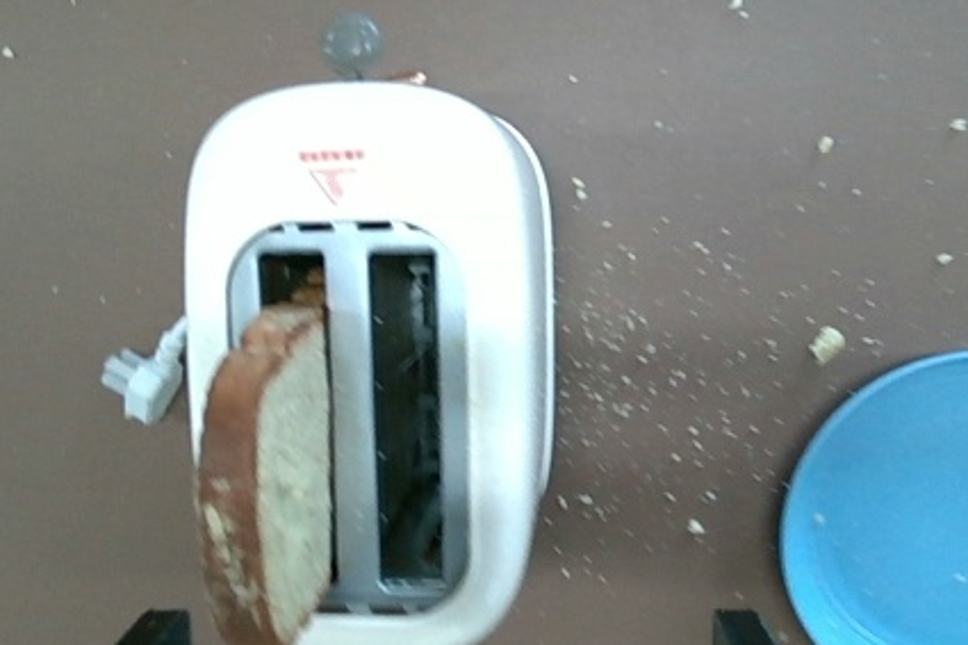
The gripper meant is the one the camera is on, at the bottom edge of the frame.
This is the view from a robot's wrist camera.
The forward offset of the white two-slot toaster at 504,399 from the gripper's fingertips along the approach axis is 16.2 centimeters.
